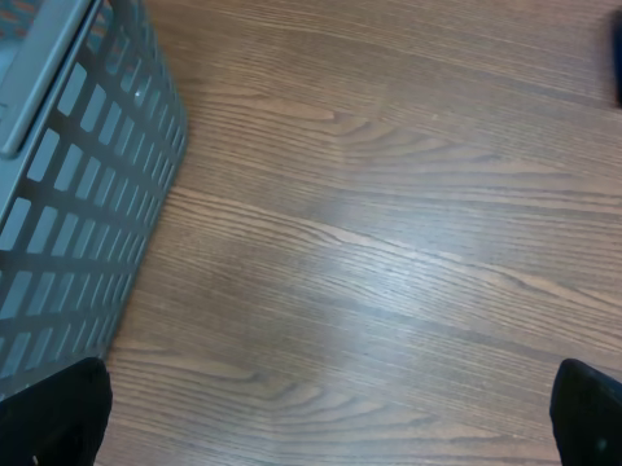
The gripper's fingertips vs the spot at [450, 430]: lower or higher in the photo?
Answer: higher
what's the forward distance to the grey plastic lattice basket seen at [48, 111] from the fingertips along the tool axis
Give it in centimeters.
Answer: 12.3 cm
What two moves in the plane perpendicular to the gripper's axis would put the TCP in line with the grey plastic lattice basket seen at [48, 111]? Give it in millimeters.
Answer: left 125 mm / up 39 mm
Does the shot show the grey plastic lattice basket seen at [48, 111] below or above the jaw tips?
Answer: above
